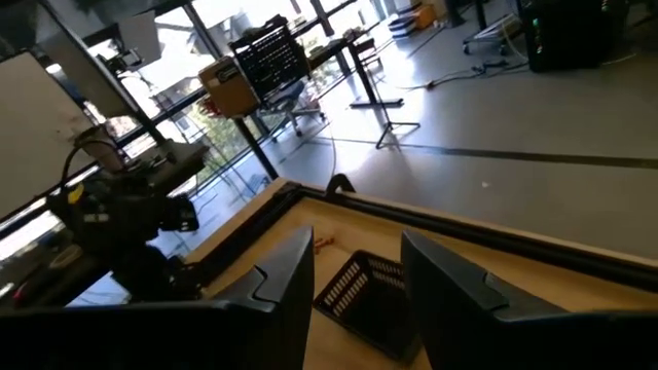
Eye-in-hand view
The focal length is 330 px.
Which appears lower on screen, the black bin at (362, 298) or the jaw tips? the black bin at (362, 298)
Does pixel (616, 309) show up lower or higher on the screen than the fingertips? lower
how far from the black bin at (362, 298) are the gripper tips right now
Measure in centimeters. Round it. 42
